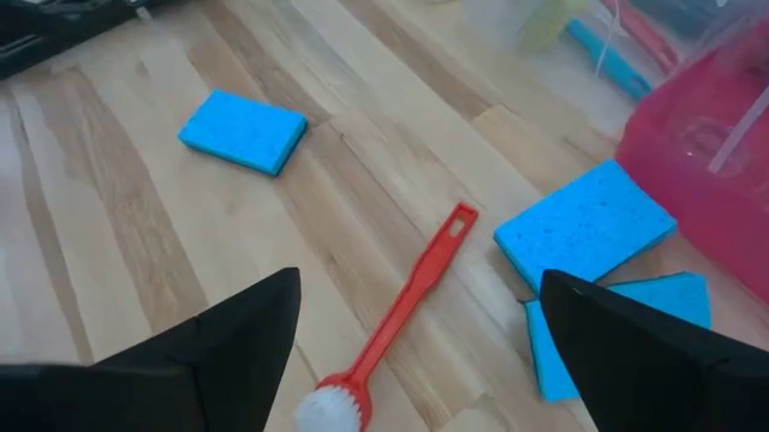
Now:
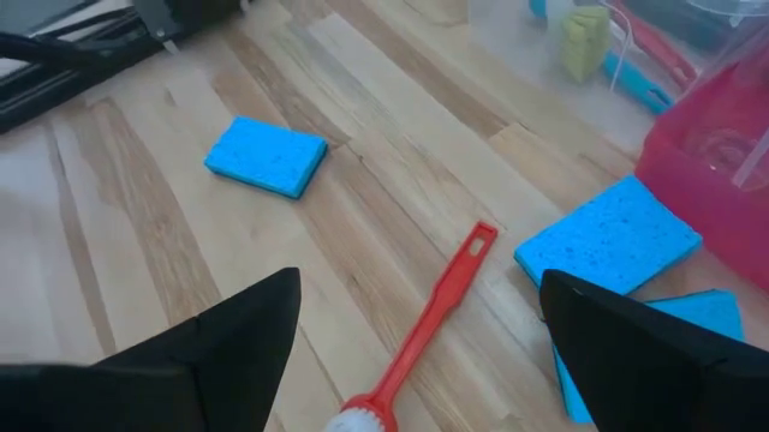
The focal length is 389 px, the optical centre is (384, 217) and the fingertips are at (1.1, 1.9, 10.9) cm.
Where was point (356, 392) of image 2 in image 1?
[331, 371]
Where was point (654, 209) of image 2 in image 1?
[631, 193]
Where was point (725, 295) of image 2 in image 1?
[695, 278]
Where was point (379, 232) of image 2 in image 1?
[358, 210]
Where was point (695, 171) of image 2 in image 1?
[672, 156]
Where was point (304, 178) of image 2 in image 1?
[283, 155]
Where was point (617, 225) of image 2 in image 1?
[595, 207]
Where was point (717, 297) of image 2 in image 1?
[688, 279]
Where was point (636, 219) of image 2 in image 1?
[614, 202]
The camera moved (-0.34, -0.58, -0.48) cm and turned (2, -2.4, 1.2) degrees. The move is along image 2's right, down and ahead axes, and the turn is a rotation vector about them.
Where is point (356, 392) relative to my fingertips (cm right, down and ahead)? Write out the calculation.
In image 1: (331, 371)
Lens distortion: small
Without the rotation = (331, 371) rotated by (-2, 2.4, -1.2) degrees = (350, 387)
Parallax in x = 350 − 356 = -6 px, too small to triangulate
Depth by eye ≈ 27.1 cm
Right of the camera = (x − centre x) × depth / focal length = (356 − 384) × 27.1 / 389 = -2.0 cm
Down from the camera = (y − centre y) × depth / focal length = (392 − 217) × 27.1 / 389 = 12.2 cm
From the fingertips = (right, down, depth) − fingertips = (-2.0, 12.2, 27.1) − (1.1, 1.9, 10.9) = (-3.1, 10.3, 16.2) cm
Would closing now pinch that exact spot? no
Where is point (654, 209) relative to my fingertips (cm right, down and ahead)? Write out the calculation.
In image 1: (631, 193)
Lens distortion: small
Without the rotation = (631, 193) rotated by (-2, 2.4, -1.2) degrees = (654, 201)
Parallax in y = 201 − 209 = -8 px, too small to triangulate
Depth by eye ≈ 26.5 cm
Right of the camera ≈ 18.6 cm
Down from the camera ≈ -0.6 cm
From the fingertips = (right, down, depth) − fingertips = (18.6, -0.6, 26.5) − (1.1, 1.9, 10.9) = (17.5, -2.5, 15.6) cm
Would closing now pinch that exact spot? no
